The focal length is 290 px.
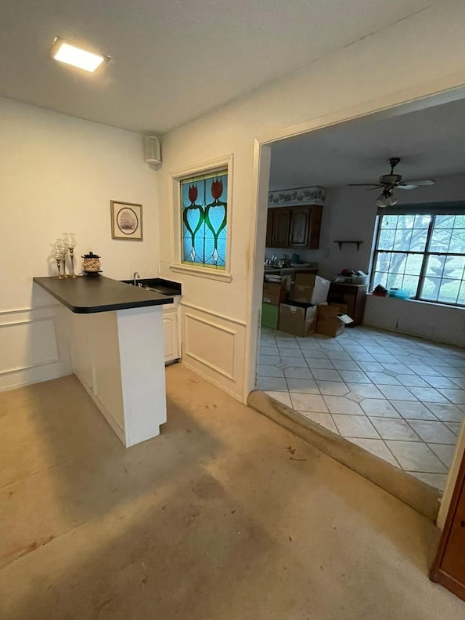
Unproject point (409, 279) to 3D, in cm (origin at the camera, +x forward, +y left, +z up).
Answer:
(481, -296, 51)

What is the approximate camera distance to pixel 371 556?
4.38 feet

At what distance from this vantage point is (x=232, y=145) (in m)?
2.33

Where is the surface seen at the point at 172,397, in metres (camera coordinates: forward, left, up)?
(2.65, 0.55, -0.81)

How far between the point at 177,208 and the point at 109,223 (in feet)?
2.34

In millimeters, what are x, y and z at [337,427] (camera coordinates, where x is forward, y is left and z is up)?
(2202, -816, -911)

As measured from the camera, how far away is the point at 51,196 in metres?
2.64

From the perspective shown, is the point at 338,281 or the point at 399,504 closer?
the point at 399,504

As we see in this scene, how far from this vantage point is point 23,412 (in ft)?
7.69

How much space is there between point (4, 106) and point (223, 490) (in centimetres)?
326

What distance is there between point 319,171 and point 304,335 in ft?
7.86

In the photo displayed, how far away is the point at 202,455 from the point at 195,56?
2510 mm

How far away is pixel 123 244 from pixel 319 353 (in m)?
2.70

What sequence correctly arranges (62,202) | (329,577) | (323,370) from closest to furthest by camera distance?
(329,577) → (62,202) → (323,370)

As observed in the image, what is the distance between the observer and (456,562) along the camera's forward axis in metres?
1.17

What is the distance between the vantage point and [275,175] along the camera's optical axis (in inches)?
179

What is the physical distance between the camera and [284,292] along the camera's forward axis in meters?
4.63

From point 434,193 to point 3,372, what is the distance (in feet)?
19.1

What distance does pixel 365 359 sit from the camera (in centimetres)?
359

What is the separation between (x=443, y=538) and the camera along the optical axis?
47.4 inches

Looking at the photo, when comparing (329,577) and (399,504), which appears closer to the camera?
(329,577)

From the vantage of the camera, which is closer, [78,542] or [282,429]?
[78,542]

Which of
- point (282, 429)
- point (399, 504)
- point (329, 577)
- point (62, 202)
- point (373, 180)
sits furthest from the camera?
point (373, 180)
